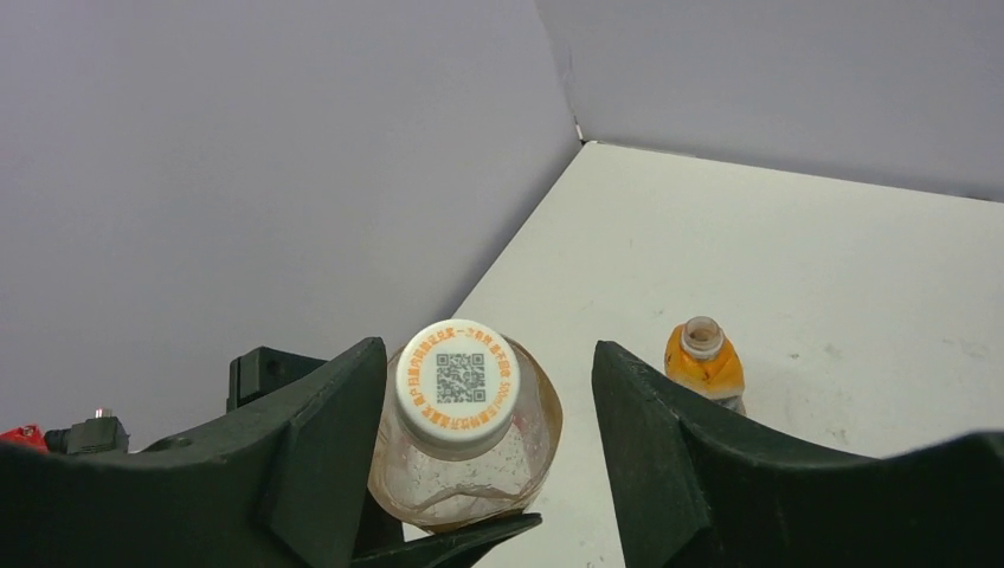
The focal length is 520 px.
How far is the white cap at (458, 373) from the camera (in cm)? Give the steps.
Real span ≈ 3.3 cm
Opposite edges: (438, 456), (472, 321)
Apparent span = √((472 − 438)² + (456 − 321)²) = 139 px
Distance = focal length × real span ÷ apparent span = 520 × 3.3 ÷ 139 = 12.3 cm
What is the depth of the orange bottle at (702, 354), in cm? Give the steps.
Real span ≈ 6.3 cm
Opposite edges: (669, 338), (742, 374)
Apparent span = √((742 − 669)² + (374 − 338)²) = 81 px
Distance = focal length × real span ÷ apparent span = 520 × 6.3 ÷ 81 = 40.4 cm
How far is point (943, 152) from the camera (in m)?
0.592
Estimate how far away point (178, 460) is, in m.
0.058
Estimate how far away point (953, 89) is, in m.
0.534
